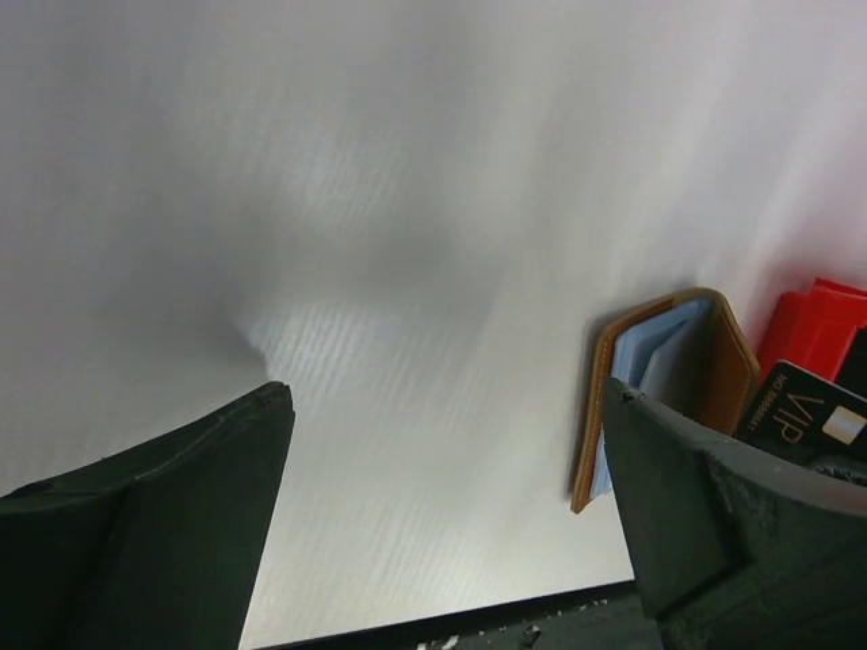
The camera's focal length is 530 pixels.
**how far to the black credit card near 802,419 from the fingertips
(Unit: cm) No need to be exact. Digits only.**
13

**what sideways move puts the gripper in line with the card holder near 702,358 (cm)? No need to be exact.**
right: 14

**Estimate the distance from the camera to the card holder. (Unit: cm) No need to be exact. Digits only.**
27

